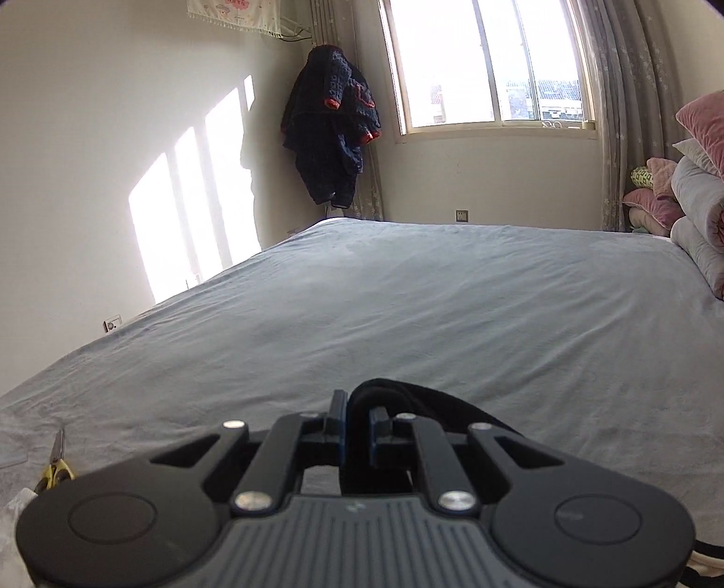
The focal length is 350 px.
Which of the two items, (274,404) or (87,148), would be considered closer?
(274,404)

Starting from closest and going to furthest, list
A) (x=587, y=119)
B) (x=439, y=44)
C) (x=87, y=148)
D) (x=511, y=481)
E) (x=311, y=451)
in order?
(x=511, y=481) → (x=311, y=451) → (x=87, y=148) → (x=587, y=119) → (x=439, y=44)

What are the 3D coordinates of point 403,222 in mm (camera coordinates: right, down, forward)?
(301, -528, 2508)

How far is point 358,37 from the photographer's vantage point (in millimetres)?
2065

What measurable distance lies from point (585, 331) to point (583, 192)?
180.7 centimetres

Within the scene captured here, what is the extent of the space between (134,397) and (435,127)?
232.5cm

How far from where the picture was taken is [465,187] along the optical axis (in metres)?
2.213

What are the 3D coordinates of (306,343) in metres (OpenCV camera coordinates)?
(-0.096, 0.085, 0.595)

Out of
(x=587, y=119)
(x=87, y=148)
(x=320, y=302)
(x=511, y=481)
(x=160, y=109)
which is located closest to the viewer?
(x=511, y=481)

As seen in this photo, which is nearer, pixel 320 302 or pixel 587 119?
pixel 320 302

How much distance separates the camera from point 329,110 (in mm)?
1983

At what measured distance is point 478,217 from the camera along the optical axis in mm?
2240

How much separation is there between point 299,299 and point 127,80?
145.1 cm

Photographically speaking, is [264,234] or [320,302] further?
[264,234]

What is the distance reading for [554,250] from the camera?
2.980 ft

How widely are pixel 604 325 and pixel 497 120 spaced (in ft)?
6.600

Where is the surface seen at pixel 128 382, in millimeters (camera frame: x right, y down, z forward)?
(-430, 157, 523)

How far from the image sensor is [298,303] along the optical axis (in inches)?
30.58

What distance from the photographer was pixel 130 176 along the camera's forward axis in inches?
49.82

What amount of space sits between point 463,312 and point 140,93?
1708 millimetres

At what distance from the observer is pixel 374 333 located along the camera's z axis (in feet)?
1.932

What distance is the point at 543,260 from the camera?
839 mm

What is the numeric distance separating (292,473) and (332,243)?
1.215 m
